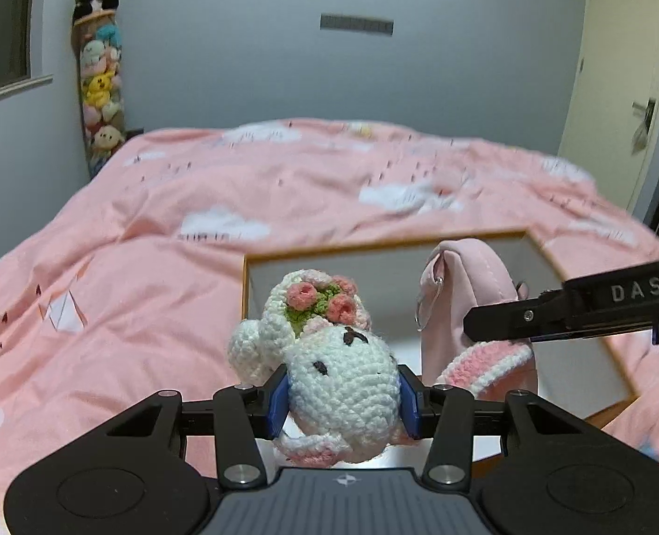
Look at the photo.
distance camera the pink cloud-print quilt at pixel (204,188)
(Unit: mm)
523
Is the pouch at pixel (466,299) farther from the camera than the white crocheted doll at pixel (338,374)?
Yes
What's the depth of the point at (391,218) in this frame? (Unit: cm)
58.7
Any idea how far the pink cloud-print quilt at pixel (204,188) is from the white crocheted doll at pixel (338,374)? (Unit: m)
0.477
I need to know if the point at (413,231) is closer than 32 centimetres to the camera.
No
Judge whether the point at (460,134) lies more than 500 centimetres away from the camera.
No
